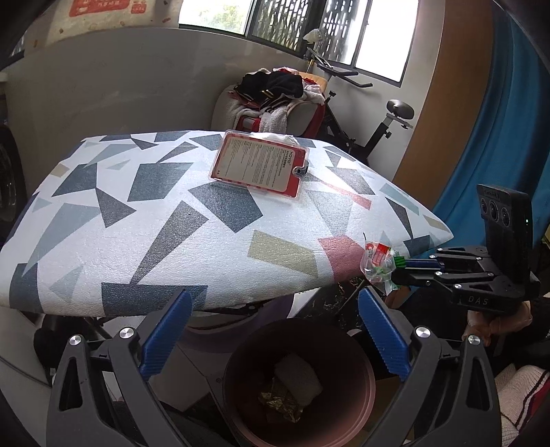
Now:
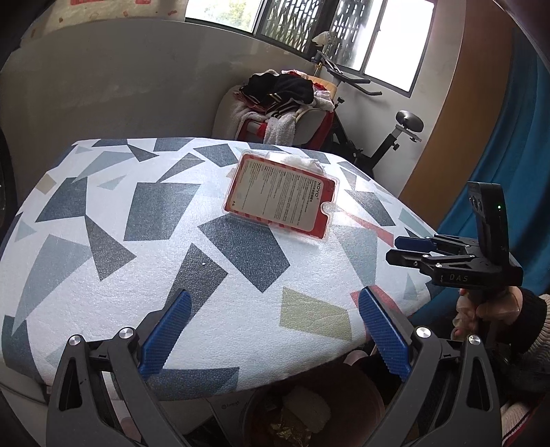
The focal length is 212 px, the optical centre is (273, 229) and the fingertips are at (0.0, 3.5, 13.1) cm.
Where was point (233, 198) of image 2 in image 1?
[218, 168]
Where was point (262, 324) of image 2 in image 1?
[232, 254]
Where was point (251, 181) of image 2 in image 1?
[233, 154]
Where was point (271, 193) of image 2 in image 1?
[250, 162]
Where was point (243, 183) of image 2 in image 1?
[226, 156]
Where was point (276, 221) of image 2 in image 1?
[254, 184]
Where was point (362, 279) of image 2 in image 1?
[331, 229]
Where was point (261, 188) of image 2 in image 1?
[241, 159]
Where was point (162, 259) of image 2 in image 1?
[157, 211]
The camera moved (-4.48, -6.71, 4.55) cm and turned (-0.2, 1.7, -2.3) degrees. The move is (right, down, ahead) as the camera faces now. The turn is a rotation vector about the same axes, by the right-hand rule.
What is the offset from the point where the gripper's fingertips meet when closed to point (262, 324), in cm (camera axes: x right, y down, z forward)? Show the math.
In image 1: (232, 254)
Lens distortion: too large to triangulate
Depth ≈ 19.4 cm
Right of the camera ≈ -1.1 cm
Down from the camera ≈ 9.4 cm
From the fingertips = (right, down, depth) - fingertips = (-1.1, 9.4, 19.4) - (0.0, 3.5, 13.1) = (-1.1, 5.9, 6.3) cm
Between the fingers? no
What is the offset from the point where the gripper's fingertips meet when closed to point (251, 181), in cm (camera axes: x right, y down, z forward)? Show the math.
In image 1: (233, 154)
Lens distortion: too large to triangulate
Depth ≈ 31.3 cm
Right of the camera = (x - centre x) * depth / focal length = (251 - 273) * 31.3 / 212 = -3.2 cm
Down from the camera = (y - centre y) * depth / focal length = (181 - 229) * 31.3 / 212 = -7.1 cm
From the fingertips = (right, down, depth) - fingertips = (-3.2, -7.1, 31.3) - (0.0, 3.5, 13.1) = (-3.2, -10.6, 18.2) cm
Between the fingers? no
